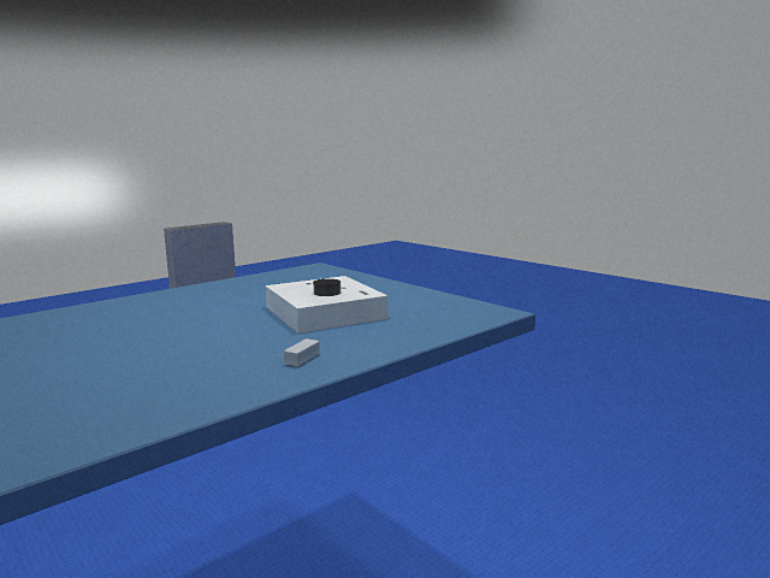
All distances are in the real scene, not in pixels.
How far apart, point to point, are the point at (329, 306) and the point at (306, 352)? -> 15 centimeters
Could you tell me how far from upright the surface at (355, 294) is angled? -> 88°
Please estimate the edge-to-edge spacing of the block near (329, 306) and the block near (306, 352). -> 9 centimeters
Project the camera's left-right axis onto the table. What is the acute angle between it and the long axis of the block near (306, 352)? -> 64°
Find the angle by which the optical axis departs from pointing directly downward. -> 76°
